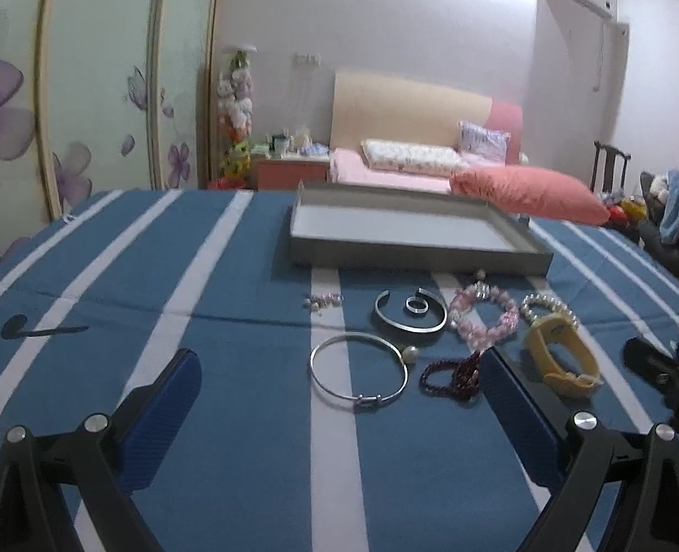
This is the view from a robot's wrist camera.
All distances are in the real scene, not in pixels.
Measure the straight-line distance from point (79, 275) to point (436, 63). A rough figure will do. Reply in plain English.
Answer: The distance separating point (79, 275) and point (436, 63) is roughly 249 cm.
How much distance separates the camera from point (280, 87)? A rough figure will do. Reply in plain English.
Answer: The range from the camera to point (280, 87) is 203 cm.
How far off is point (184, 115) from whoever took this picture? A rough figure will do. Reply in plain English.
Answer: The estimated depth of point (184, 115) from the camera is 165 cm.
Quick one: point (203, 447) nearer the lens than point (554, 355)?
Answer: yes
